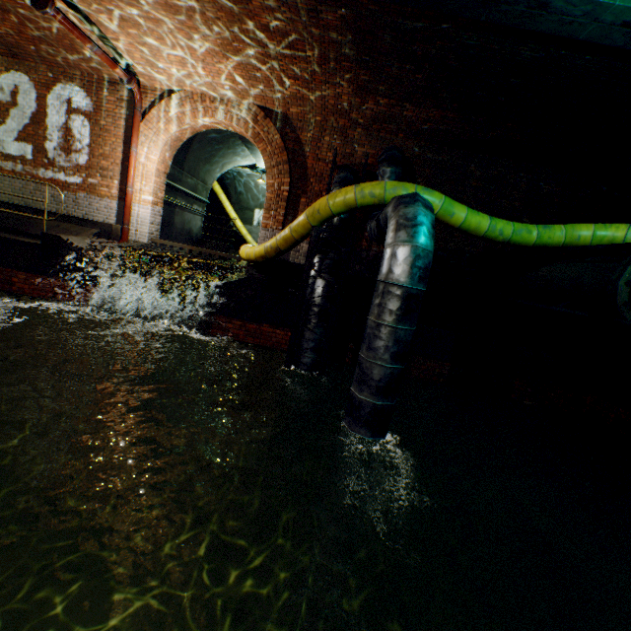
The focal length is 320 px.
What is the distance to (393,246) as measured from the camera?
150 inches

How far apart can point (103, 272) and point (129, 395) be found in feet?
9.81

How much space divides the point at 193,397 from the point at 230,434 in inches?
48.0

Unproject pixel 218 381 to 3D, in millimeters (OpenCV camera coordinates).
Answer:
(-2241, 1513, 7281)

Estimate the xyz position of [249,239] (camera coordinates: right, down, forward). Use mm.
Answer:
(-3754, -4375, 18062)

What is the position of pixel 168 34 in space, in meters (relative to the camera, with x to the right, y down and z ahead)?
(-3.04, -5.81, 6.51)

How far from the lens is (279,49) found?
6273 mm

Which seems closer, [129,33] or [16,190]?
[129,33]

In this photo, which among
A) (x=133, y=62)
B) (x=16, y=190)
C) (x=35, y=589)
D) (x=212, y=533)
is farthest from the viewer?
(x=16, y=190)

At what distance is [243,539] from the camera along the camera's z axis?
643cm

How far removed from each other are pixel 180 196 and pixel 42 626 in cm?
1156

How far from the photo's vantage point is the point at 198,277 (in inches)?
334

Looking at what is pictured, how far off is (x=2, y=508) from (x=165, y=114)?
9609 mm

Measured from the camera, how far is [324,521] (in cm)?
448

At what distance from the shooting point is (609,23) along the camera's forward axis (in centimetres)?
373

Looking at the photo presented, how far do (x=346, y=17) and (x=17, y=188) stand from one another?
32.7ft

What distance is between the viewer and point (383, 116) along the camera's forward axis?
7707mm

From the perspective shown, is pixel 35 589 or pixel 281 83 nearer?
pixel 35 589

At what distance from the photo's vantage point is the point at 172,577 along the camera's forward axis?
5.61m

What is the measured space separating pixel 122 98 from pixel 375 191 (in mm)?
7908

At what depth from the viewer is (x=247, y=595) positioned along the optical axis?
5.57 meters

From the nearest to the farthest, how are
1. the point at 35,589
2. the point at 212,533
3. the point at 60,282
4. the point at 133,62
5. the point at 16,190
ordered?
the point at 35,589 → the point at 212,533 → the point at 60,282 → the point at 133,62 → the point at 16,190
